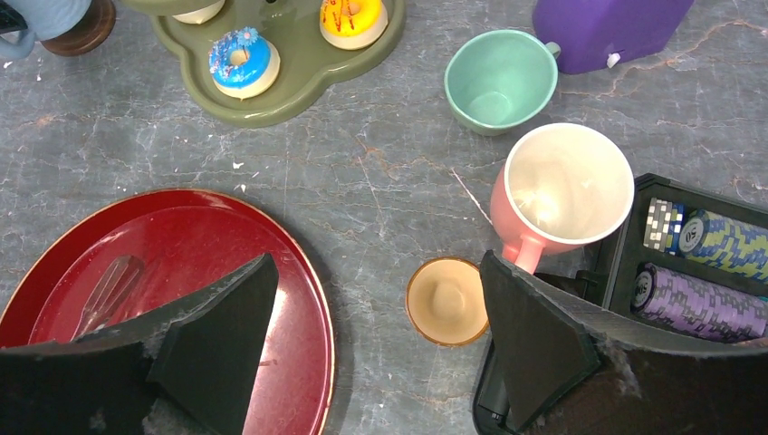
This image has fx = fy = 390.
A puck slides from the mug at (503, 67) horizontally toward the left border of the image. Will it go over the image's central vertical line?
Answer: Yes
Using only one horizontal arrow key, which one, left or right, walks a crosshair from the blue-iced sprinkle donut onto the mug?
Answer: Right
